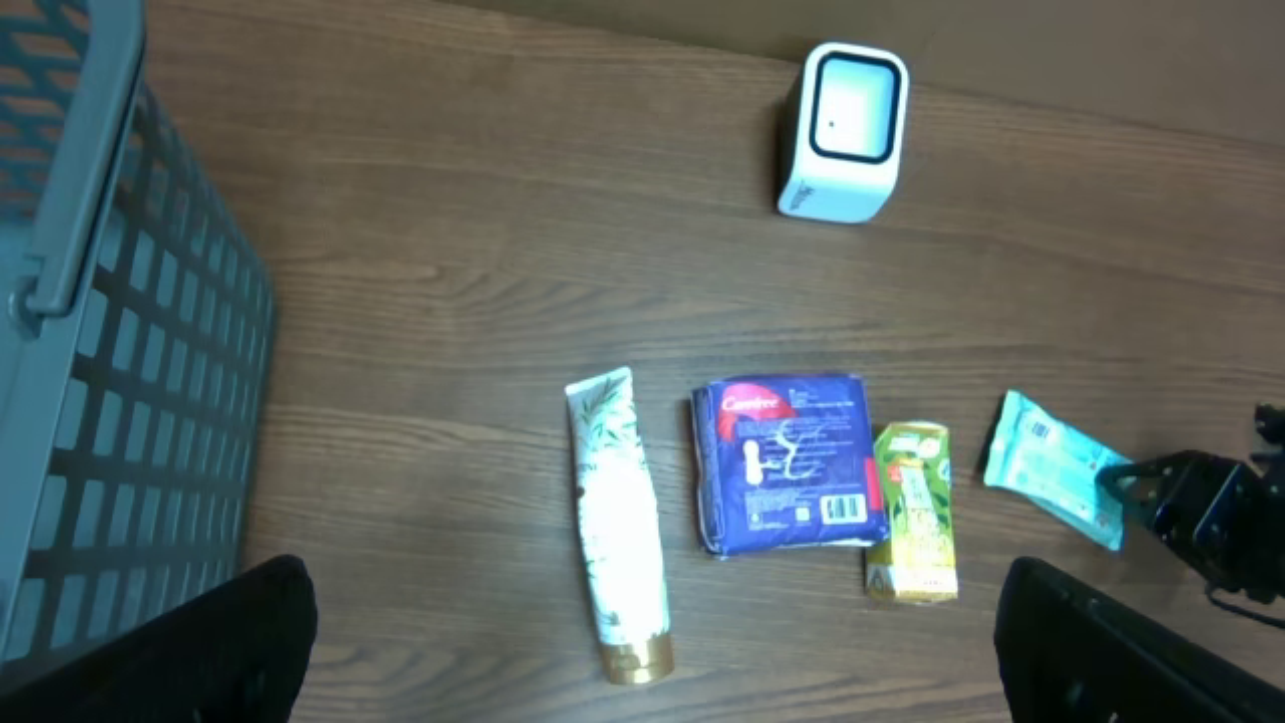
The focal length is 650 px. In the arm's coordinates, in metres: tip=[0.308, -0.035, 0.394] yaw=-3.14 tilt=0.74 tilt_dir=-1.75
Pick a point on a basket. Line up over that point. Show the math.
Basket: pixel (135, 288)
Where the gripper would land: (550, 552)
Offset right in the picture ≈ -0.192 m
Offset up in the picture ≈ 0.109 m
Picture right, in the arm's axes = (cos(yaw), sin(yaw)) = (cos(-3.14), sin(-3.14)) = (-1.000, -0.002)
Picture up, in the arm's axes = (-sin(yaw), cos(yaw)) = (0.002, -1.000)
Move = offset right × picture right + offset up × picture up = -0.192 × (-1.000, -0.002) + 0.109 × (0.002, -1.000) = (0.192, -0.109) m
Goal = tip + move = (0.308, -0.035) + (0.192, -0.109) = (0.500, -0.144) m
Length of the move = √(0.192² + (-0.109)²) = 0.221 m
Lined up before the move (within 0.02 m)? 0.221 ≥ 0.02, so no
